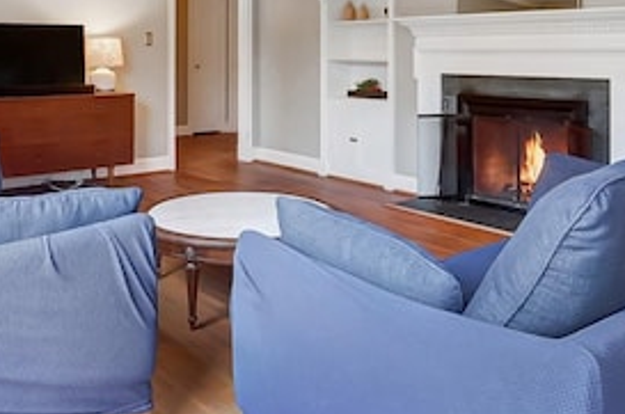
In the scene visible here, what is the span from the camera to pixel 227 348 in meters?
2.91

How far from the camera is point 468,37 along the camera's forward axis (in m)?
5.08

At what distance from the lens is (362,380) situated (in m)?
1.58

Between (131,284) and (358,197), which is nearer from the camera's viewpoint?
(131,284)

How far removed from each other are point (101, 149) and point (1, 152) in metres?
0.83

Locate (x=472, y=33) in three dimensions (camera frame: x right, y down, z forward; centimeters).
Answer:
(115, -126, 504)

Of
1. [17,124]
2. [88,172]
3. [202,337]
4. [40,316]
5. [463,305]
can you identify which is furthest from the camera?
[88,172]

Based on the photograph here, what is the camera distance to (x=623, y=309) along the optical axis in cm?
141

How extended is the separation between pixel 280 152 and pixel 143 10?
1.92 m

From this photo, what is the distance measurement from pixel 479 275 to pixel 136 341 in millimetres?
1099

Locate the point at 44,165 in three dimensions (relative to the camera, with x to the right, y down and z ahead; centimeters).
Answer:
(-215, -34, 559)

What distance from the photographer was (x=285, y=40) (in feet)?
22.2

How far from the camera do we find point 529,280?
138 cm

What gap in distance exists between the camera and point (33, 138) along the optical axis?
5.48 meters

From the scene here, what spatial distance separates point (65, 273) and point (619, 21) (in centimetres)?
370

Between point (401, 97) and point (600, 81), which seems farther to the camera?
point (401, 97)

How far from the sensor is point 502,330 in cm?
132

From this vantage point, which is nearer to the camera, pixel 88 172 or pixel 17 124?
pixel 17 124

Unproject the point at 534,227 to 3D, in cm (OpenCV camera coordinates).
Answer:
(43, 3, 142)

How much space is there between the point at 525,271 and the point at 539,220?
10cm

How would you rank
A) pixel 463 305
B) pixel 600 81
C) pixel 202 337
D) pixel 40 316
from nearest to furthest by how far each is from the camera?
pixel 463 305
pixel 40 316
pixel 202 337
pixel 600 81

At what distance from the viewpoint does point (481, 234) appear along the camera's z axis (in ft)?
14.8

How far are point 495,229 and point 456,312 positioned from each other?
3190mm
